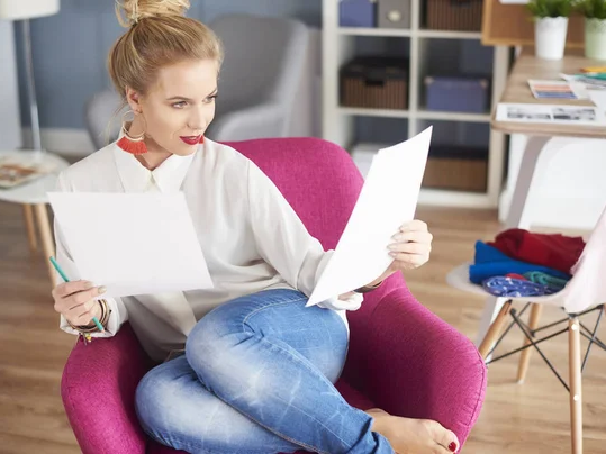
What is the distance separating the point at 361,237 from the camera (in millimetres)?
1489

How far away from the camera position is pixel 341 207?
6.42 feet

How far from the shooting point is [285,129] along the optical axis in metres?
3.43

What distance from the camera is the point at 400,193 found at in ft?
5.02

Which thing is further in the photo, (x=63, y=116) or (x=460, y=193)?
(x=63, y=116)

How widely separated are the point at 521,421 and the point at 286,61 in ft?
5.35

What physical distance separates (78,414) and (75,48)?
129 inches

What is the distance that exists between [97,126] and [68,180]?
157 cm

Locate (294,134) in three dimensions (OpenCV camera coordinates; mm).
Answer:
(-37, -385, 3926)

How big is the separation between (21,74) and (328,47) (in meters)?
1.67

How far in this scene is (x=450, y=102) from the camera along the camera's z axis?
379 cm

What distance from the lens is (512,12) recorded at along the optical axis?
3.17 m

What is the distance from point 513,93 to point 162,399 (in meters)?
1.31

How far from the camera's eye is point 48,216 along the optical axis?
150 inches

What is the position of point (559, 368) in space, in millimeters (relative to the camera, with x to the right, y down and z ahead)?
(708, 390, 2611)

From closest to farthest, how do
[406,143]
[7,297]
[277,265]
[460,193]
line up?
[406,143] < [277,265] < [7,297] < [460,193]

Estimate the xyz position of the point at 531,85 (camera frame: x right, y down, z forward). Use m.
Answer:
(0.60, -0.37, 2.50)

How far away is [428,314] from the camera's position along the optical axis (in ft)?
5.78

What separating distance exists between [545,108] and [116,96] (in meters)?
1.67

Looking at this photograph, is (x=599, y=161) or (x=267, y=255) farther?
(x=599, y=161)

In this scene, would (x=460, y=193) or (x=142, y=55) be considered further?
(x=460, y=193)

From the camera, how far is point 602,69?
269cm

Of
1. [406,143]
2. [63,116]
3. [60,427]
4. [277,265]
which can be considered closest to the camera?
[406,143]
